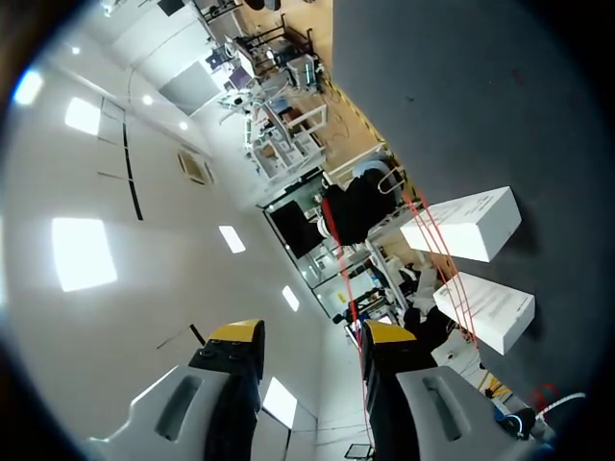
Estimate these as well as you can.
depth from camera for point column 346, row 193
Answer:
Point column 346, row 193 has a depth from the camera of 4.8 ft.
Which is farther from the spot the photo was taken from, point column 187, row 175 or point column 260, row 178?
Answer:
Seen from the camera, of point column 187, row 175 and point column 260, row 178 the further one is point column 260, row 178.
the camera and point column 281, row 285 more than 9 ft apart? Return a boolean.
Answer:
true
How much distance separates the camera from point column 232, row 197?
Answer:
The depth of point column 232, row 197 is 16.0 ft.
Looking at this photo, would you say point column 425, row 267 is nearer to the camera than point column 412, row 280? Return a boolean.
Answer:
true
